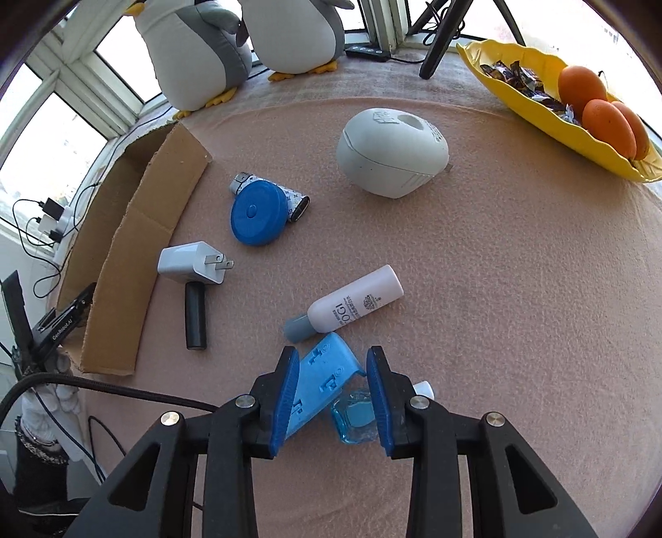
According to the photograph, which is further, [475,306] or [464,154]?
[464,154]

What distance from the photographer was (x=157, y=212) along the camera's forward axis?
0.188 m

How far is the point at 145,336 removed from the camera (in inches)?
7.60

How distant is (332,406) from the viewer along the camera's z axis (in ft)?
0.429

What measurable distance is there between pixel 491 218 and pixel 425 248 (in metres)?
0.055

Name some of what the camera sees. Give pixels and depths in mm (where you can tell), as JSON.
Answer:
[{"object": "box", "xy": [137, 231], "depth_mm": 170}, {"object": "white bottle", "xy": [355, 304], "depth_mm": 139}, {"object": "black tripod", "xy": [438, 37]}, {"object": "yellow tray", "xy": [550, 103]}, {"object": "small blue glass bottle", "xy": [355, 418]}]

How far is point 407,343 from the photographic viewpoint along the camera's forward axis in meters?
0.140

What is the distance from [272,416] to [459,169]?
19.7 cm

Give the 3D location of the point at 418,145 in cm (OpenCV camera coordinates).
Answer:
(4.9, -7.9, 12.3)

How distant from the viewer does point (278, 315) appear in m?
0.164

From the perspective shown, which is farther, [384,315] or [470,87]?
[470,87]

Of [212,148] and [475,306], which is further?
[212,148]

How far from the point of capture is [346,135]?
0.134 m

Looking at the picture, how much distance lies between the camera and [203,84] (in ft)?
0.858

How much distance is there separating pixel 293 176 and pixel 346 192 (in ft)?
0.170

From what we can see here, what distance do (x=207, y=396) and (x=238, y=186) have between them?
17.2cm

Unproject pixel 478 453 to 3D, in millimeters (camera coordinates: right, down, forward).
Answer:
(46, 52, 58)

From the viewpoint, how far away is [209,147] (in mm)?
252
